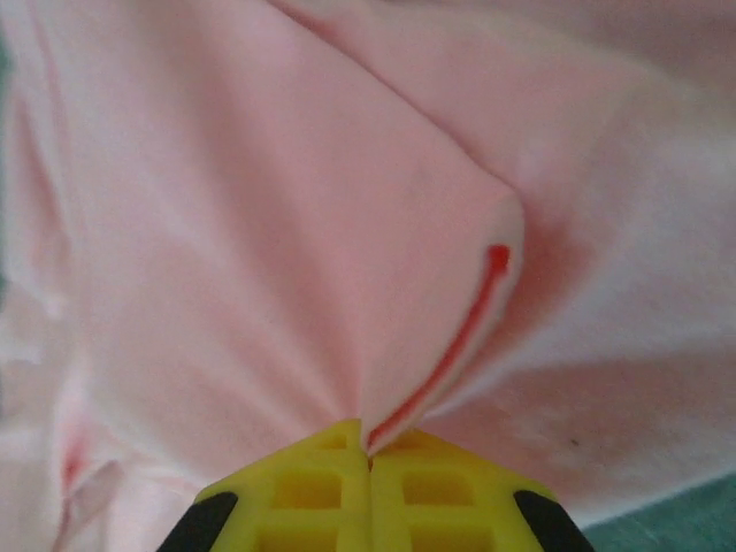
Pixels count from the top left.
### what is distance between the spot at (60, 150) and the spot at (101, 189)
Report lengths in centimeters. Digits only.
2.4

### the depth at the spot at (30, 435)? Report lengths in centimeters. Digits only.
22.7

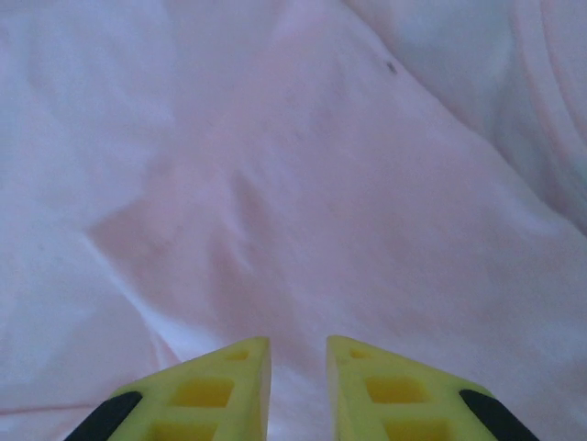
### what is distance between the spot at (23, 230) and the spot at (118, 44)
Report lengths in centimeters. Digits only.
11.9

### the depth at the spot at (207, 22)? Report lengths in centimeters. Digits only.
14.8

